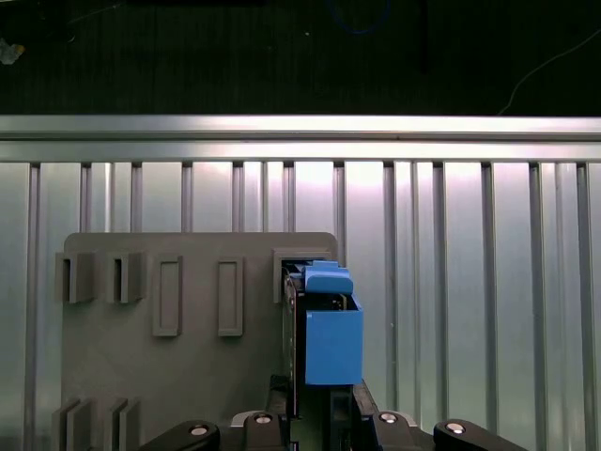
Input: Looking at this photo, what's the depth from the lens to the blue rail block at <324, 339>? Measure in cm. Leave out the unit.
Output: 12.4
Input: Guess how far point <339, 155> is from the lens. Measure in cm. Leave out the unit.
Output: 29.3
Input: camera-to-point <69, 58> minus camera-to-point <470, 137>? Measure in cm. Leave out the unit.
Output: 79.1
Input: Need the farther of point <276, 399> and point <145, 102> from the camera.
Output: point <145, 102>
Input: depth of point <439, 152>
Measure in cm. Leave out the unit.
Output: 29.6
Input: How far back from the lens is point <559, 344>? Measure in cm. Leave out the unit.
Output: 29.5
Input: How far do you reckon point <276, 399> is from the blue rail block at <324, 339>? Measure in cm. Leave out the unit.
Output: 2.6
